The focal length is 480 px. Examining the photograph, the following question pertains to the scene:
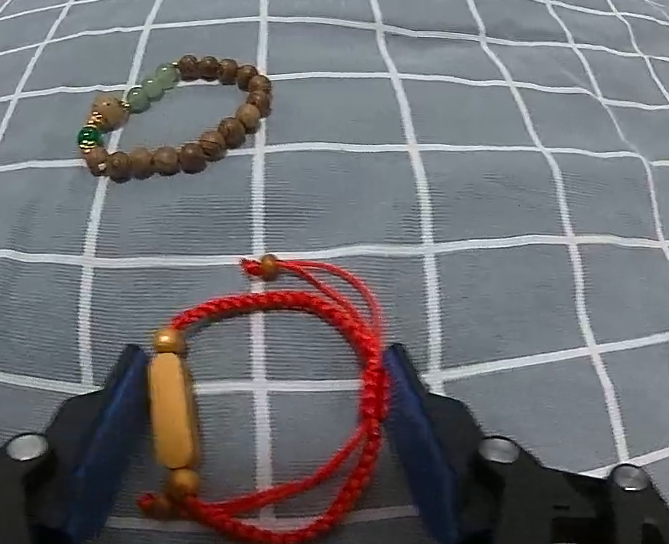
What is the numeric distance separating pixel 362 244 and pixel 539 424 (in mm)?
69

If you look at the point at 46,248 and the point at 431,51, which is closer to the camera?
the point at 46,248

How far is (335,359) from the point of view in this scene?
11.5 centimetres

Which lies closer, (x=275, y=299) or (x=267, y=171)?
(x=275, y=299)

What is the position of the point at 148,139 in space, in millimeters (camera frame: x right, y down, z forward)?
(-60, -43, 143)

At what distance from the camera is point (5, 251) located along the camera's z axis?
11.7 centimetres

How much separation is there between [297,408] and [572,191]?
4.54 inches

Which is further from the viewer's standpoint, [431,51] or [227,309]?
[431,51]

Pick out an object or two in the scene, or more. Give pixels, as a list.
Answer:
- brown wooden bead bracelet (180, 115)

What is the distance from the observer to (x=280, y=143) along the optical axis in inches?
5.74

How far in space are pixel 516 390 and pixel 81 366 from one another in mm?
111

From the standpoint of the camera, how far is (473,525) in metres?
0.068

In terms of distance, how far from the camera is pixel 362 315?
121 millimetres

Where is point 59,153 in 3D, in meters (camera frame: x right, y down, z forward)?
(-0.092, -0.039, 0.137)

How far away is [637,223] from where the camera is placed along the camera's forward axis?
0.477ft

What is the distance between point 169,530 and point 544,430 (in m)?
0.093

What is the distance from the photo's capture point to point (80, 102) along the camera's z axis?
14.8 cm

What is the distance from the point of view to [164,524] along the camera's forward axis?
0.296 ft
